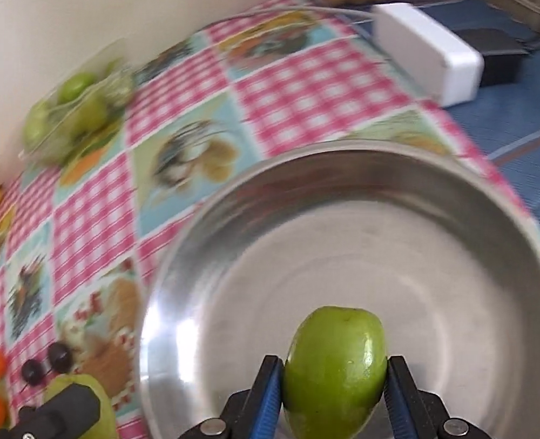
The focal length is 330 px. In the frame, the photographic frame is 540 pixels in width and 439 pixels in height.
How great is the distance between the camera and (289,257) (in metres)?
0.202

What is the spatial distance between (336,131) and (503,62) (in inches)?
6.03

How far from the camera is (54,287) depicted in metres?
0.280

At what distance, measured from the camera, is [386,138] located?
0.223m

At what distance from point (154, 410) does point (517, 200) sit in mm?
255

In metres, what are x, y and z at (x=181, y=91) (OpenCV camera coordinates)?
(-0.101, -0.143, 0.343)

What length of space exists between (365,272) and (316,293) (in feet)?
0.102

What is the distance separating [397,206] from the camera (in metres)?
0.187

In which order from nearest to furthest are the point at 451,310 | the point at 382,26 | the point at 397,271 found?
the point at 451,310 < the point at 397,271 < the point at 382,26

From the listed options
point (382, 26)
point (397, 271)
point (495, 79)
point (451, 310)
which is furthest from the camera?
point (382, 26)

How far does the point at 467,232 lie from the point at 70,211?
14.49 inches

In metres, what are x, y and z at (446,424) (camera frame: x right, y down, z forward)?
(0.044, 0.051, 0.064)

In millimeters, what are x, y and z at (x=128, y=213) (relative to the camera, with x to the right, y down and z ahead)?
(-127, -9, 279)

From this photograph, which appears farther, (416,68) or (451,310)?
(416,68)

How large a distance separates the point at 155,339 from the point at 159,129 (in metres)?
0.218

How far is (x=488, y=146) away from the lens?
7.64 inches

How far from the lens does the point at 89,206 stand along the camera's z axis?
0.309 m

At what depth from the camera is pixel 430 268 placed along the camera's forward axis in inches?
6.64

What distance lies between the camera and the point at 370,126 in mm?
233

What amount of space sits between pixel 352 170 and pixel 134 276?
177 millimetres

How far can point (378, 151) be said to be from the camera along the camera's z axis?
0.181 metres

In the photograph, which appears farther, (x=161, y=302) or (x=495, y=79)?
(x=495, y=79)
